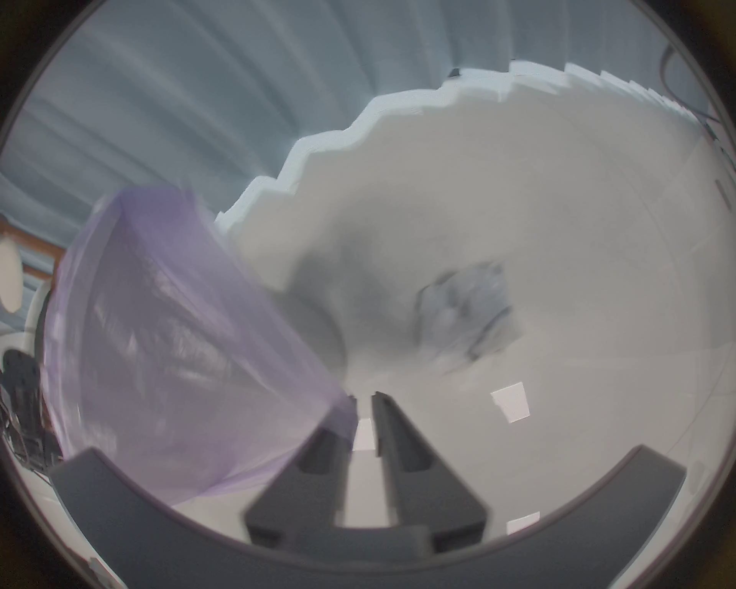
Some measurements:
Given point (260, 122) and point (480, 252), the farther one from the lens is point (260, 122).
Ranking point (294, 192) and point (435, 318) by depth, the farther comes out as point (294, 192).
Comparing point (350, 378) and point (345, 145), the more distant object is point (345, 145).
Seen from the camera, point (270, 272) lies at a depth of 328 mm.
